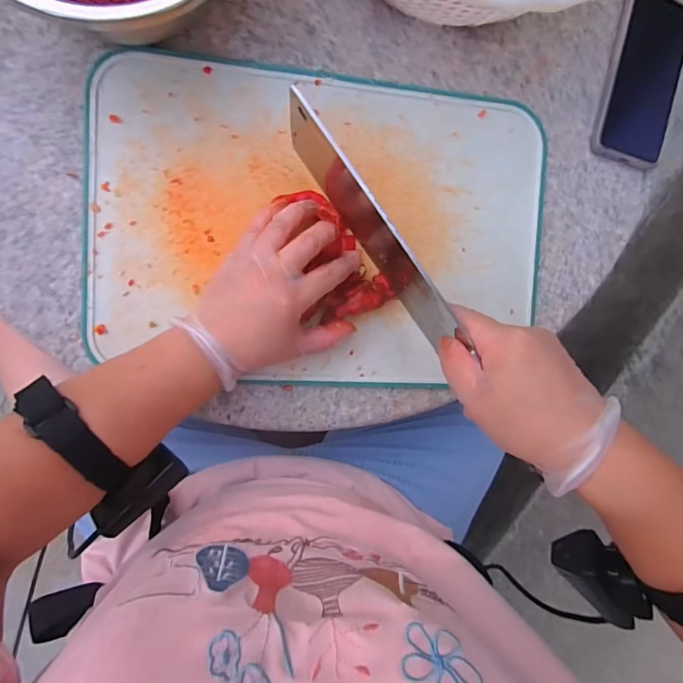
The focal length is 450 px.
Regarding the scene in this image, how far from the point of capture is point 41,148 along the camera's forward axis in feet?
1.188

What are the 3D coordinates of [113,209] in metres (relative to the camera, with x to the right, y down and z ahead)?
(-0.187, -0.108, 0.372)

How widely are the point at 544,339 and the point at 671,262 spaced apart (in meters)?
0.904

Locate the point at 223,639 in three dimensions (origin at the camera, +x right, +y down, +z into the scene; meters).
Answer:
(-0.053, 0.134, 0.204)

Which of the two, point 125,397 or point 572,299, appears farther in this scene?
point 572,299

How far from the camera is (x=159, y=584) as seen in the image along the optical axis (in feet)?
0.770

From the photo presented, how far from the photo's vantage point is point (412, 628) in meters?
0.220

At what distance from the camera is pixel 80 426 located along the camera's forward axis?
284mm

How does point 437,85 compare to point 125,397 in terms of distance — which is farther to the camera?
point 437,85

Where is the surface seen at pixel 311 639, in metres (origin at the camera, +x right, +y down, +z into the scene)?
(-0.014, 0.142, 0.216)

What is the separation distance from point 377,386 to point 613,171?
324 millimetres

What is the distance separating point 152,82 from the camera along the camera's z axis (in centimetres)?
37.1

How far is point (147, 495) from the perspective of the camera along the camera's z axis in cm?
34.6

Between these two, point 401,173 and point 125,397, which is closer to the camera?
point 125,397

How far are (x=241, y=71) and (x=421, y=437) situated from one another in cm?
40.8

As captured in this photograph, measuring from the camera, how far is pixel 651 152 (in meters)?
0.458

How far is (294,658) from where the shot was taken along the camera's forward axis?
209 mm

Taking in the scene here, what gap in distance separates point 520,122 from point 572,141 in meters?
0.062

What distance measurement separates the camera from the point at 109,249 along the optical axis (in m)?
0.372

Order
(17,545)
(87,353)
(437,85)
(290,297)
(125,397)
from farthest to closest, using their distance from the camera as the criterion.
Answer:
(437,85) > (87,353) > (290,297) > (125,397) > (17,545)

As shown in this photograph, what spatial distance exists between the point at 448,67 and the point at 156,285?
0.332 meters

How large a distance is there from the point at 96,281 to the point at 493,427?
12.77 inches

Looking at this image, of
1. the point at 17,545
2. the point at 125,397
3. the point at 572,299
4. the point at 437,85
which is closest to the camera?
the point at 17,545
